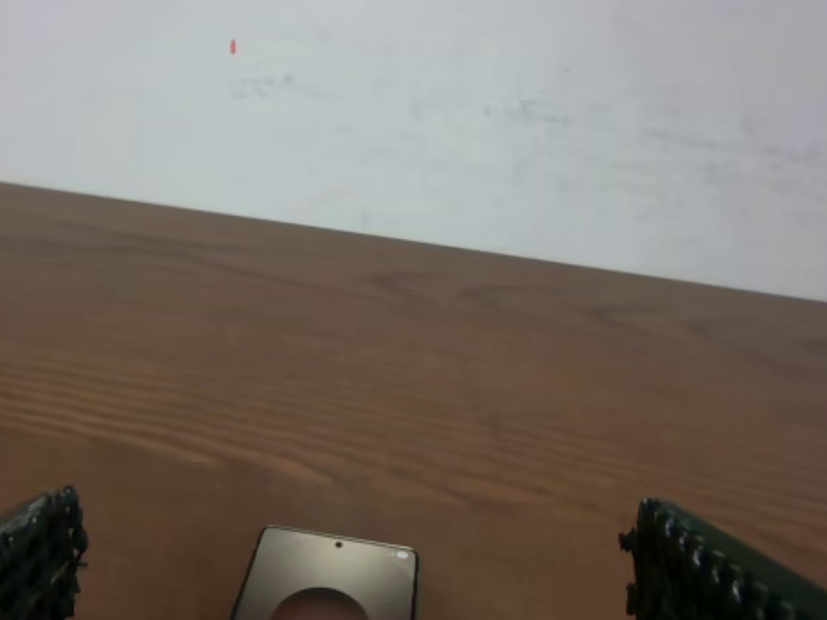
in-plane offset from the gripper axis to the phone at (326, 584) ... left: 0.019 m, down: 0.146 m
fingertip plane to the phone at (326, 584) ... 0.111 m
